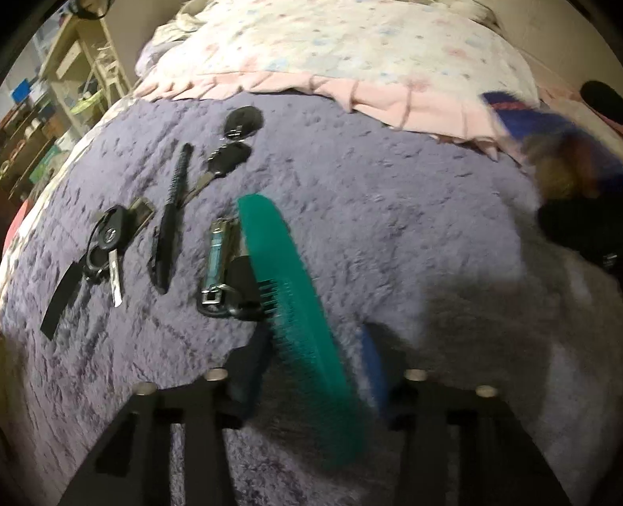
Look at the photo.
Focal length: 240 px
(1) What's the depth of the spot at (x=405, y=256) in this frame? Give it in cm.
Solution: Estimated at 12.5 cm.
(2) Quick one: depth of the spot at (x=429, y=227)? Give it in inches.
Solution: It's 5.2 in away.
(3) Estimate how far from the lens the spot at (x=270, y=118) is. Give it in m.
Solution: The camera is 0.199 m from the spot at (x=270, y=118).
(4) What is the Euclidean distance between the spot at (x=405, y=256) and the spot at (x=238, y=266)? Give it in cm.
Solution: Roughly 9.0 cm in a straight line.
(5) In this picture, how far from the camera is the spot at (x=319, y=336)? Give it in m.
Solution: Close to 0.108 m.
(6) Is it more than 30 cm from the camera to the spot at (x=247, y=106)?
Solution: No.
